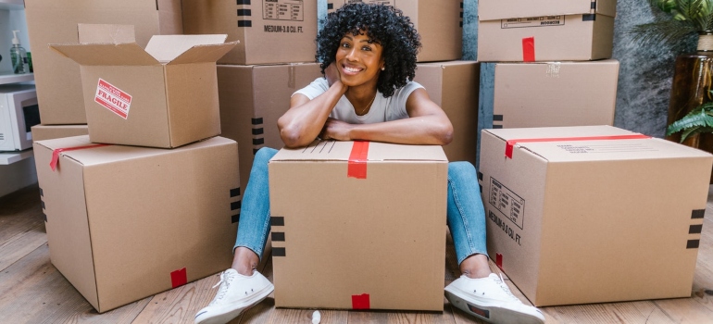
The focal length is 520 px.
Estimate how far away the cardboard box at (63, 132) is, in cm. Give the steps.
Edge pixels: (31, 134), (87, 127)
Actual span ≈ 19.5 cm
Span in the image = √((87 − 31)² + (134 − 127)²) = 56 px
Depth = focal length × actual span / span in the image = 520 × 19.5 / 56 = 181.1 cm
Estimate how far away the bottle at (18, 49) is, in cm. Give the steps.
Edge pixels: (15, 30), (21, 73)
Actual span ≈ 19.4 cm
Span in the image = √((21 − 15)² + (73 − 30)²) = 43 px
Depth = focal length × actual span / span in the image = 520 × 19.4 / 43 = 234.6 cm
